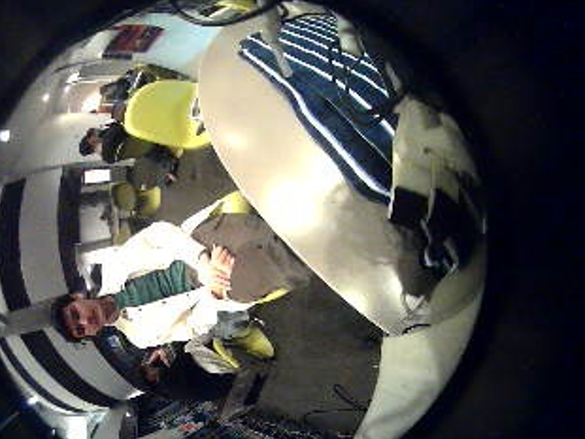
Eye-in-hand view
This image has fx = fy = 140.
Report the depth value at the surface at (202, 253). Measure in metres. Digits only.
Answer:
0.392
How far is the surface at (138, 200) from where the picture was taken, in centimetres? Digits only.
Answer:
138.0
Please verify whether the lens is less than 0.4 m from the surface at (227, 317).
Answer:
Nope.
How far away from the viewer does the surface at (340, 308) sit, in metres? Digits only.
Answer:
0.870
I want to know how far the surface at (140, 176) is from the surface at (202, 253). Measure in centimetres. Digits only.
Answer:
352.8
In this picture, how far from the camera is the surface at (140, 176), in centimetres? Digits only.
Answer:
190.9
